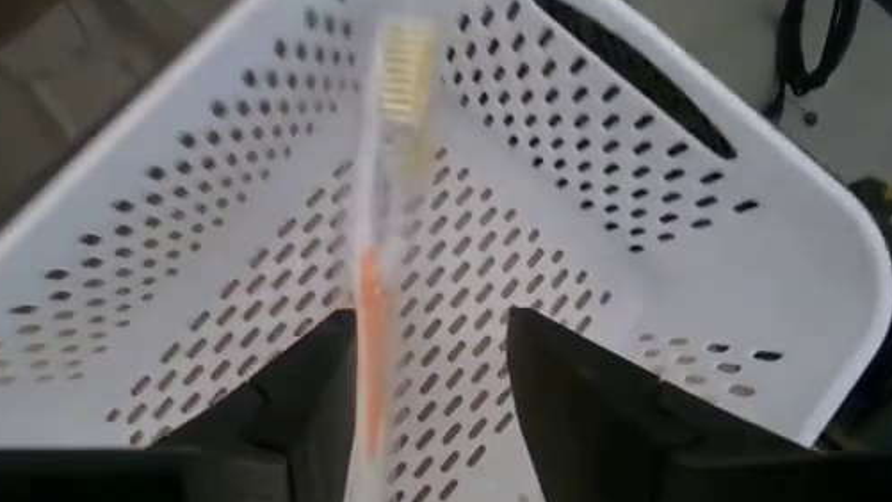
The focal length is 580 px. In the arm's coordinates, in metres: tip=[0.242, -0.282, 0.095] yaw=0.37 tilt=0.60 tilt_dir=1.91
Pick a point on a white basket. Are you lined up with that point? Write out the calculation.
White basket: pixel (161, 275)
Where the gripper would land, going straight down: (401, 346)
Error right in the picture ≈ -0.075 m
Error up in the picture ≈ 0.020 m
Picture right, in the arm's axes = (cos(yaw), sin(yaw)) = (cos(0.37), sin(0.37)) = (0.932, 0.362)
Picture up, in the arm's axes = (-sin(yaw), cos(yaw)) = (-0.362, 0.932)
Move = error right × picture right + error up × picture up = -0.075 × (0.932, 0.362) + 0.020 × (-0.362, 0.932) = (-0.077, -0.009) m
Target = tip + move = (0.242, -0.282) + (-0.077, -0.009) = (0.165, -0.291) m
Length of the move = √((-0.077)² + (-0.009)²) = 0.078 m
Lined up (within 0.02 m)? 0.078 ≥ 0.02, so no
